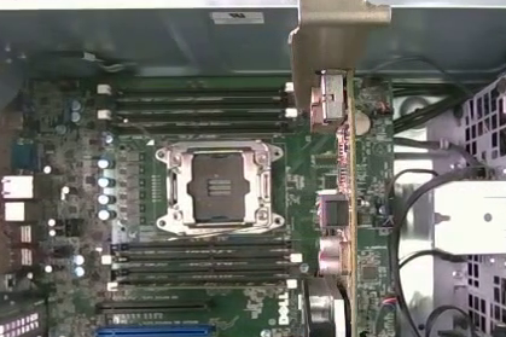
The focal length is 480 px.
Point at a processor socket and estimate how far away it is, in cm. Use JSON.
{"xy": [219, 181], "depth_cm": 38.6}
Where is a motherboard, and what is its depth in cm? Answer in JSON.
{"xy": [176, 205], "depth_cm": 38.5}
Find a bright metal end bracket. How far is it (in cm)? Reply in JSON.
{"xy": [337, 18], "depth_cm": 12.9}
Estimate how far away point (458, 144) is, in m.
0.415
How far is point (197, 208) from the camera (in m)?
0.385
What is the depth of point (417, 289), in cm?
40.6
